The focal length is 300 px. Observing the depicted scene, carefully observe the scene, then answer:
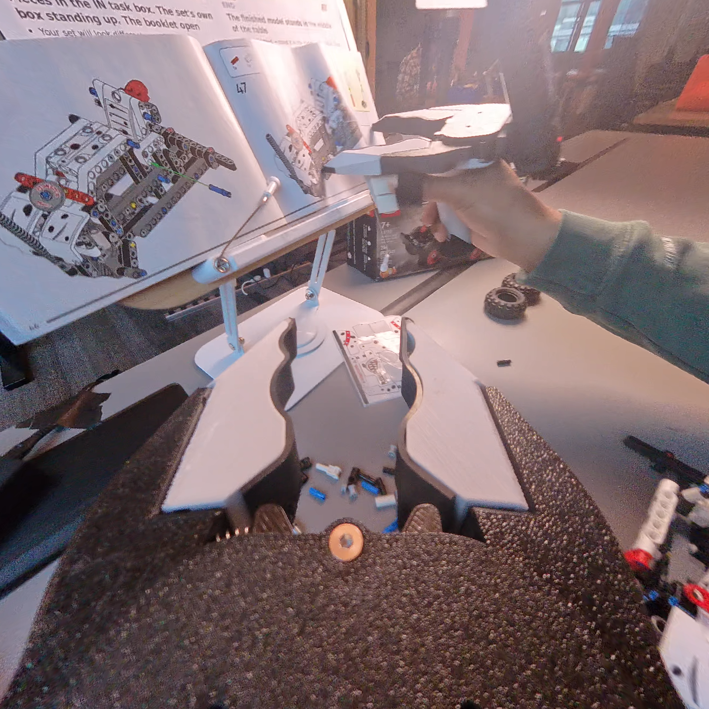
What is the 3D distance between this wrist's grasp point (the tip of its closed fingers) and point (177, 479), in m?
0.10

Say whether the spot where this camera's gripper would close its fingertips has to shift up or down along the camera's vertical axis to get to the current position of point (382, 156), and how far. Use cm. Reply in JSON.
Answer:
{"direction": "up", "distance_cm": 15.2}

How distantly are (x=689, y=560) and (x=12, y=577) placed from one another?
49.8 cm

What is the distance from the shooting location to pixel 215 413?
0.274 ft

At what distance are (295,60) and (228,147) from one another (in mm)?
115

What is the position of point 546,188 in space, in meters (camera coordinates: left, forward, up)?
(-0.479, 0.741, 0.413)

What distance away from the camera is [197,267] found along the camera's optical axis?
0.715ft

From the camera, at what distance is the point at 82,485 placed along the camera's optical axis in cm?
27.0

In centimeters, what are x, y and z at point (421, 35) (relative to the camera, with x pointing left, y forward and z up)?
(-9.8, 43.4, 46.6)

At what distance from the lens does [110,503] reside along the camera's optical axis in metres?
0.06

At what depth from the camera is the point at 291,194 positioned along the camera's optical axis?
0.27m

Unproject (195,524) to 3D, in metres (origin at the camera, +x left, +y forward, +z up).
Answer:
(0.031, 0.058, -0.033)

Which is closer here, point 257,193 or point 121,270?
point 121,270

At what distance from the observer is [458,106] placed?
29.1cm

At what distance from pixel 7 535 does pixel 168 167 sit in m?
0.32

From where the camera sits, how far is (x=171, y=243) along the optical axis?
203 mm

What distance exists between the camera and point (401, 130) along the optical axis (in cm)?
30.8

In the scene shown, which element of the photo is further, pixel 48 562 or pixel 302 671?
pixel 48 562

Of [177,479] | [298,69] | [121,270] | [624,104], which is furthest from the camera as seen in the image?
[624,104]

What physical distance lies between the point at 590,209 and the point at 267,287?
1493 millimetres

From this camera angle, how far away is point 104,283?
18.3 cm

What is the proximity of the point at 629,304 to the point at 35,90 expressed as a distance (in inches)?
16.48

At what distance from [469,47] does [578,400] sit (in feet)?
1.77

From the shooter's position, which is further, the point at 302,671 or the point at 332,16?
the point at 332,16

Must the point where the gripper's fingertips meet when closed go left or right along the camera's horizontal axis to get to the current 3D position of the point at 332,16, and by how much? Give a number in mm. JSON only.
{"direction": "left", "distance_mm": 21}

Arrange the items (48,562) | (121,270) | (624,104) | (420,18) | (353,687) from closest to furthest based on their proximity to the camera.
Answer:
1. (353,687)
2. (121,270)
3. (48,562)
4. (420,18)
5. (624,104)

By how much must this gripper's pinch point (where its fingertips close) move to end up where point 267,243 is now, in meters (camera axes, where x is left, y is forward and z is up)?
(0.070, 0.087, 0.075)
